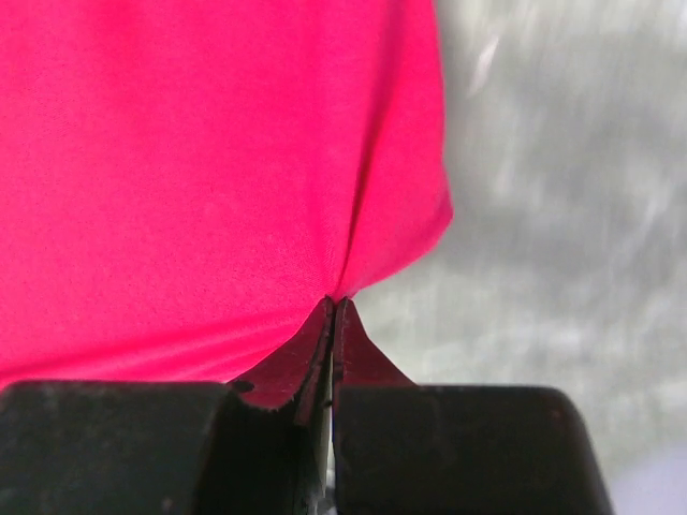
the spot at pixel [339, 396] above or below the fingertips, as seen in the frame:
Below.
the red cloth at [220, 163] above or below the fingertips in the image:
Above.
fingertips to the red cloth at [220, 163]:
73 millimetres.
